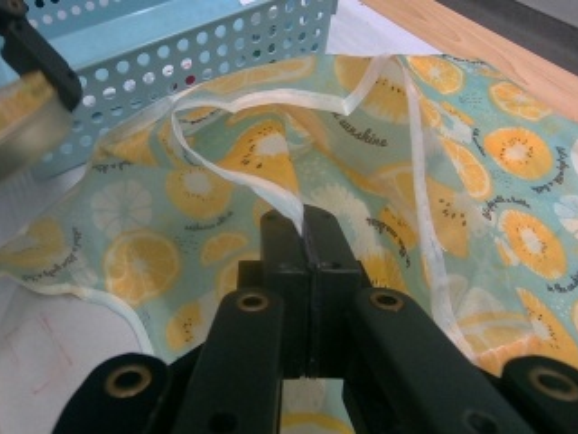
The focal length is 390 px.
* **the surface at (111,76)–the surface at (139,315) distance:** 16.0 cm
* **the surface at (85,138) distance to camera:** 28.2 cm
* **line length the surface at (271,26) to the surface at (6,340):** 28.1 cm
